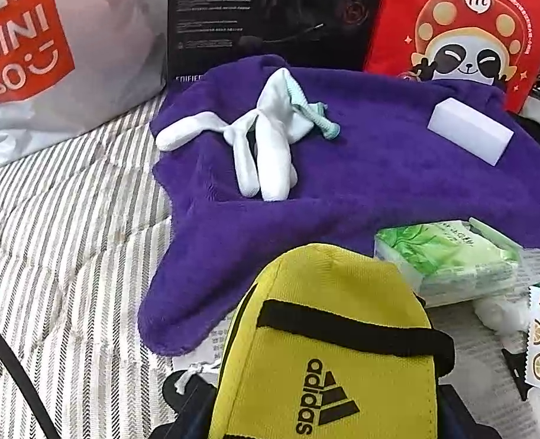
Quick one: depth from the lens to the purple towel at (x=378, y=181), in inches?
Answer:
It's roughly 10.4 inches from the lens.
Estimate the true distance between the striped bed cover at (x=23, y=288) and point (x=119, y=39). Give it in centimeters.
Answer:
roughly 21.7 centimeters
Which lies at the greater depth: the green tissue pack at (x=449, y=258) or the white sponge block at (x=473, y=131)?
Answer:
The white sponge block.
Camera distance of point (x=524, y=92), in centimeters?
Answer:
It's roughly 37.4 centimeters from the lens.
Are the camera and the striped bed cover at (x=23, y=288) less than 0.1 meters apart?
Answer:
No.
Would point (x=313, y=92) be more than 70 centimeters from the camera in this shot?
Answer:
No.
